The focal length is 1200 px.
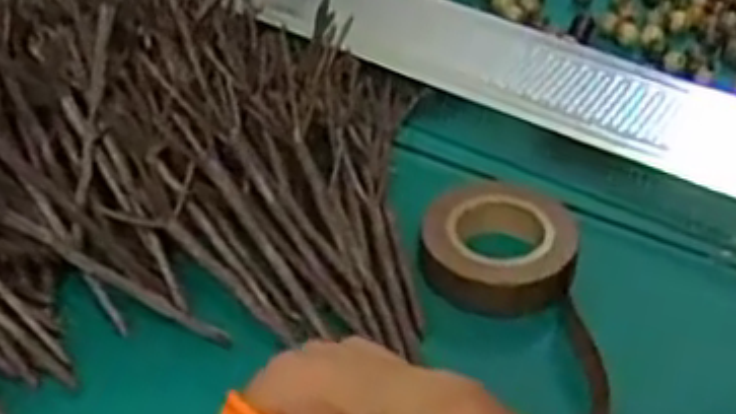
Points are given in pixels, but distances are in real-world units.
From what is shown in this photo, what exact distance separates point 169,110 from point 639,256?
0.662 feet

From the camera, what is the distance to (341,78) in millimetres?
541

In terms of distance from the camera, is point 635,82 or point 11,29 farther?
point 635,82

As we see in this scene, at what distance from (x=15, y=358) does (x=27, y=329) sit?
0.035 ft

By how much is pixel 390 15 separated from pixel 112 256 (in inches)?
7.92

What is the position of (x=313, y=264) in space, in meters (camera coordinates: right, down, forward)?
(-0.021, 0.022, 0.472)

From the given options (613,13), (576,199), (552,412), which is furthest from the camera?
(613,13)

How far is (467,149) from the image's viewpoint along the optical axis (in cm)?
55.4

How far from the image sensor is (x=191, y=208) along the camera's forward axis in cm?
46.8

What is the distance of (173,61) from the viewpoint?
49.1 cm

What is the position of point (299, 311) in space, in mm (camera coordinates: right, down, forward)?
(-26, 39, 461)

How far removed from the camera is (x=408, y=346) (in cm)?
46.1

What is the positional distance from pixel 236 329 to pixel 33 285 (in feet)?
0.261

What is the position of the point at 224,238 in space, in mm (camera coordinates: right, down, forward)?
(-55, 12, 469)

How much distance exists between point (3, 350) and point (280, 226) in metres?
0.111

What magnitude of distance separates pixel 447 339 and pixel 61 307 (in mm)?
147

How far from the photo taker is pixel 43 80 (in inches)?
18.72

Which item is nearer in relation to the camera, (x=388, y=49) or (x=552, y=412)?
(x=552, y=412)

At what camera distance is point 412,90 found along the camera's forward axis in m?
0.564

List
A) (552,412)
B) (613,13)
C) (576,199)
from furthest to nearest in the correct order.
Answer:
1. (613,13)
2. (576,199)
3. (552,412)

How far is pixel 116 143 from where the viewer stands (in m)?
0.472

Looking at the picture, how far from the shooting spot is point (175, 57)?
49.2 cm

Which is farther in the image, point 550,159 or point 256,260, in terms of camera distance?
point 550,159
